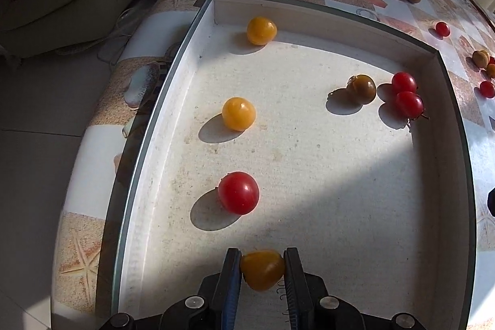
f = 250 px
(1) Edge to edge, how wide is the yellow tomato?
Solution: 2.1 cm
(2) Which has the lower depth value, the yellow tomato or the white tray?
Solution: the yellow tomato
